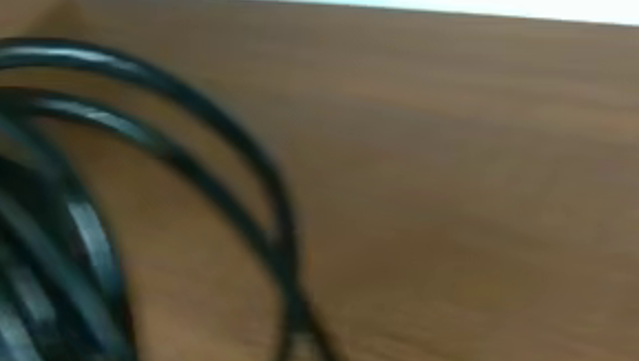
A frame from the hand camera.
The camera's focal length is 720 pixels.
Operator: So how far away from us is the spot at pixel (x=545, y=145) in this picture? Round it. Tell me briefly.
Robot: From the lens, the spot at pixel (x=545, y=145) is about 0.60 m away.
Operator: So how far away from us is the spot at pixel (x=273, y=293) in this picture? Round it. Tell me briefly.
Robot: From the lens, the spot at pixel (x=273, y=293) is about 0.58 m away.
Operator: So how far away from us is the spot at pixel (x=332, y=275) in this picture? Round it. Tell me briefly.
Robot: From the lens, the spot at pixel (x=332, y=275) is about 0.57 m away.
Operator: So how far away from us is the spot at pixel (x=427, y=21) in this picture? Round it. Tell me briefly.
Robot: From the lens, the spot at pixel (x=427, y=21) is about 0.77 m away.
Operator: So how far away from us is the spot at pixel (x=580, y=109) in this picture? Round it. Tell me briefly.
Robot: From the lens, the spot at pixel (x=580, y=109) is about 0.62 m away.
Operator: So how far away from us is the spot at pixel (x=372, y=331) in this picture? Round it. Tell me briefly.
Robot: From the lens, the spot at pixel (x=372, y=331) is about 0.53 m away.
